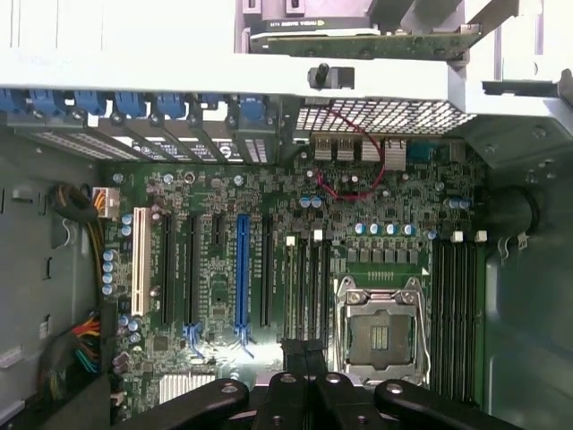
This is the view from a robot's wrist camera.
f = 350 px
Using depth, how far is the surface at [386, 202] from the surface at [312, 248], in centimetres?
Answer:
Roughly 7.4 centimetres.
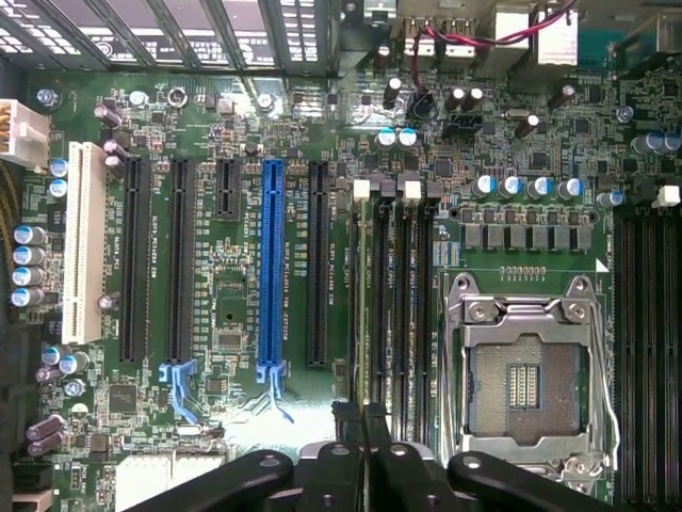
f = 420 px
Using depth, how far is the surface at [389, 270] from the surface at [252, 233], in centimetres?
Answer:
Roughly 6.5 centimetres.
